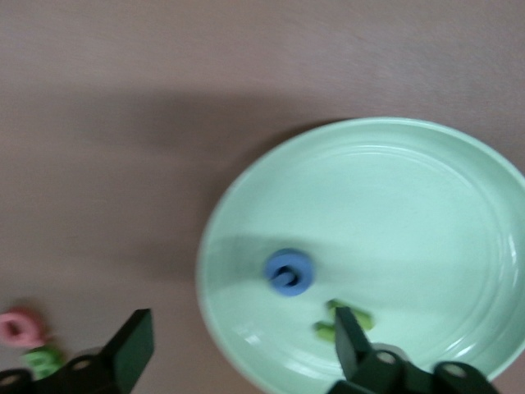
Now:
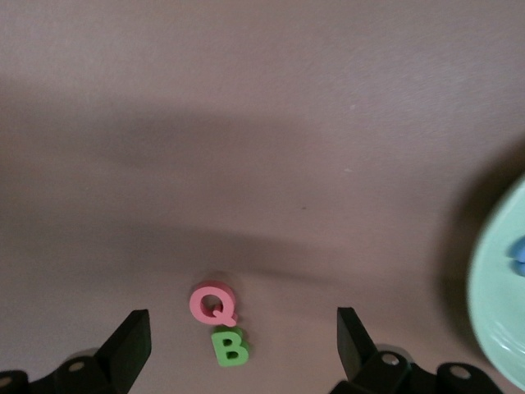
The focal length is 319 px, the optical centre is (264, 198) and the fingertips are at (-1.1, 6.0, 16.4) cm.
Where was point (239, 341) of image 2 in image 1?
[52, 359]
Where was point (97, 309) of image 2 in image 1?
out of view
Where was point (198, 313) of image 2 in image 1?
[6, 338]
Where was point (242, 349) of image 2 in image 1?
[55, 366]
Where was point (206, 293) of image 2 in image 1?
[8, 319]
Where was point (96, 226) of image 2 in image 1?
out of view
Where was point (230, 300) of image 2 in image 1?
[34, 323]
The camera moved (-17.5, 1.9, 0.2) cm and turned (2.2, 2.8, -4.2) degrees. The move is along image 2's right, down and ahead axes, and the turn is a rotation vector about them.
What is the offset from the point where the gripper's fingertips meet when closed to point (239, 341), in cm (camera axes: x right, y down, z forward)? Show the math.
Match in image 1: (52, 359)
Lens distortion: small
With the camera's turn undone = (52, 359) rotated by (-2.2, -2.8, 4.2) degrees = (12, 363)
Parallax in x = 12 − 239 = -227 px
Pixels from centre = 12 − 264 = -252 px
Depth = (focal length × move right − pixels from centre × move ahead) / parallax = (319 × (-17.5) − (-252) × 0.2) / (-227) = (-5582.5 − (-50.4)) / (-227) = -5532.1 / (-227) = 24.4 cm
Right of the camera ≈ -1.9 cm
Down from the camera ≈ 11.1 cm
From the fingertips = (right, down, depth) − fingertips = (-1.9, 11.1, 24.4) − (-1.1, 6.0, 16.4) = (-0.8, 5.1, 8.0) cm
Would the fingertips close on that exact spot? no
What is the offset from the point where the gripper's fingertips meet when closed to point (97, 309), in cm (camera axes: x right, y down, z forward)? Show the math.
Match in image 1: out of view, so can't triangulate
Depth by eye ≈ 24.8 cm
Right of the camera ≈ -13.2 cm
Down from the camera ≈ 8.7 cm
From the fingertips = (right, down, depth) − fingertips = (-13.2, 8.7, 24.8) − (-1.1, 6.0, 16.4) = (-12.1, 2.7, 8.4) cm
Would the fingertips close on that exact spot? no
